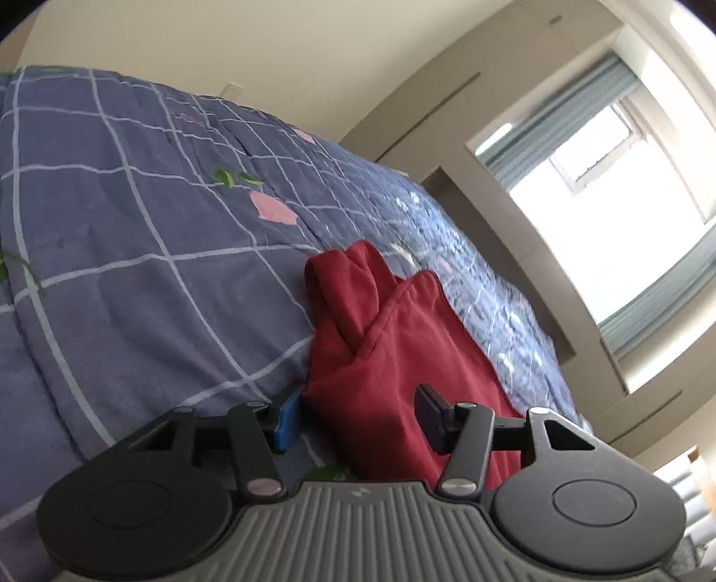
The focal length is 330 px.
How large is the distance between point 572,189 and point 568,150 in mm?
305

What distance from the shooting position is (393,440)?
0.440ft

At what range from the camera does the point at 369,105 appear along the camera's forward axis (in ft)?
5.51

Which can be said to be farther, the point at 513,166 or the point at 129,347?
the point at 513,166

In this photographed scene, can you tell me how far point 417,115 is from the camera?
1.66 metres

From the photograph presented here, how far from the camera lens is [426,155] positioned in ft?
5.61

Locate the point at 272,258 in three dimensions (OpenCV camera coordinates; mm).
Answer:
(-56, -33, 202)

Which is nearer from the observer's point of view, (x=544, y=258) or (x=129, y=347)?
(x=129, y=347)

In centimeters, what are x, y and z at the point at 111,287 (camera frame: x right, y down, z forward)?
(-9.9, -0.9, 10.4)

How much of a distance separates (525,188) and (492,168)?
280 millimetres

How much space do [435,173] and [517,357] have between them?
4.627 feet

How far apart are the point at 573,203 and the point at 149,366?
2522 mm

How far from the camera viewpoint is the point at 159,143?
0.18 meters

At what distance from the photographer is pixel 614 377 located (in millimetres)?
1570

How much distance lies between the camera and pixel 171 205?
0.512ft

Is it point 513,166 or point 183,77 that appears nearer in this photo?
point 183,77

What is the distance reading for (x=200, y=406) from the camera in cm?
10.9

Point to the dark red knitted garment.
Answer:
[403,340]
